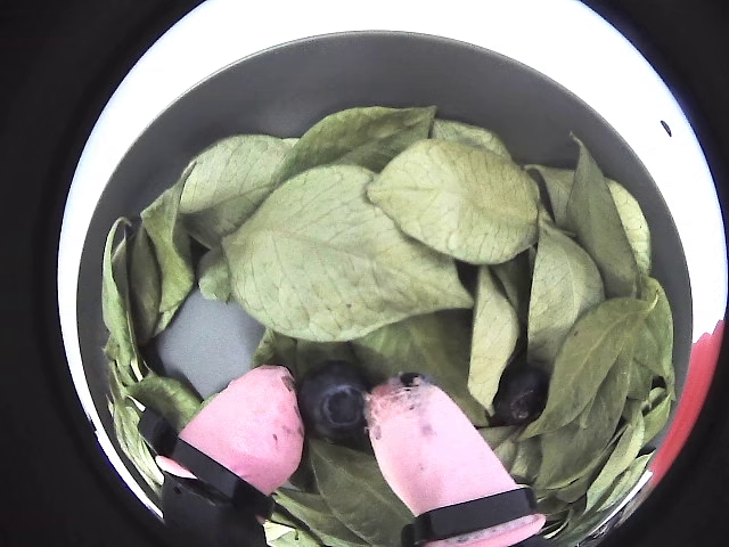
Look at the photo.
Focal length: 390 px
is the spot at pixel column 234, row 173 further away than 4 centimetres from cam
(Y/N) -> Y
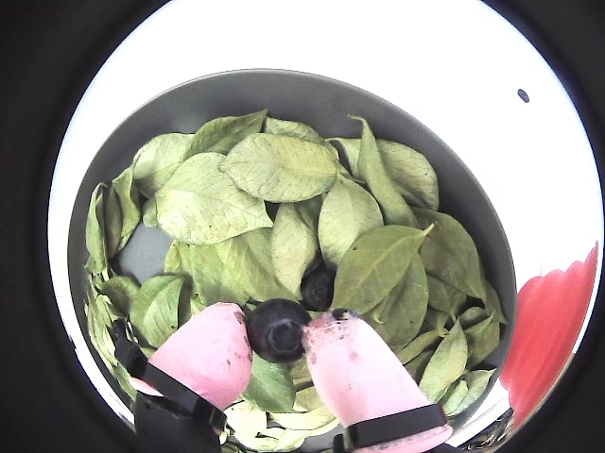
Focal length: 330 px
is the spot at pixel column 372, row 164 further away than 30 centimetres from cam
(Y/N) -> N
